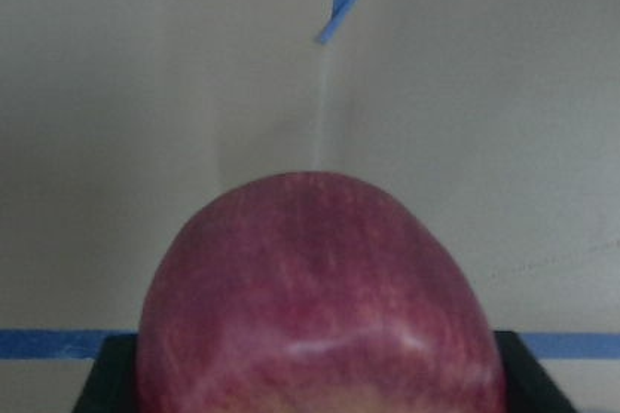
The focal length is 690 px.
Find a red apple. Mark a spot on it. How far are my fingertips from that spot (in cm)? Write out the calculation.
Where the fingertips would meet: pixel (307, 359), depth ~ 16.0 cm
Red apple: pixel (314, 333), depth ~ 11.3 cm
Forward = object depth - fingertip depth = 11.3 - 16.0 = -4.7 cm
Right of the fingertips ~ -0.3 cm
Down from the fingertips ~ -2.1 cm
Straight-line distance = sqrt(forward**2 + right**2 + down**2) = sqrt((-4.7)**2 + (-0.3)**2 + (-2.1)**2) = 5.2 cm
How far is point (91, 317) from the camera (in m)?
0.212
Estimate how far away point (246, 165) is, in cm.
21.1
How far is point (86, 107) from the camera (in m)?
0.202
